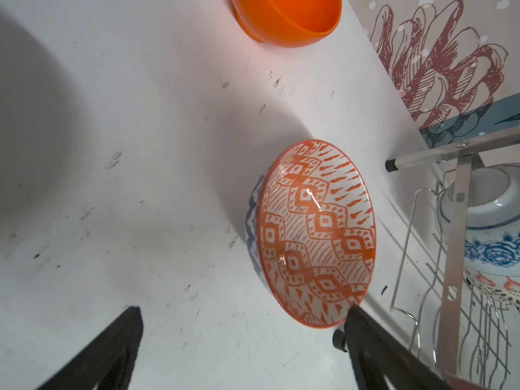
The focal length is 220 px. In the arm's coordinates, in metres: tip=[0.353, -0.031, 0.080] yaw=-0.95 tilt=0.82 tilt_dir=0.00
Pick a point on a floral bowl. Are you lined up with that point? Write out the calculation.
Floral bowl: pixel (493, 257)
Where the gripper would land if lowered vertically: (186, 284)
Gap right in the image ≈ 0.263 m
Gap up in the image ≈ 0.009 m
Image right, in the arm's axes = (cos(yaw), sin(yaw)) = (cos(-0.95), sin(-0.95)) = (0.582, -0.813)
Image up, in the arm's axes = (-sin(yaw), cos(yaw)) = (0.813, 0.582)
Move = gap right * image right + gap up * image up = 0.263 * (0.582, -0.813) + 0.009 * (0.813, 0.582) = (0.160, -0.209) m
New position = tip + move = (0.353, -0.031) + (0.160, -0.209) = (0.513, -0.240) m
Length of the move = sqrt(0.160^2 + (-0.209)^2) = 0.263 m
Lined up (within 0.02 m)? 0.263 >= 0.02, so no
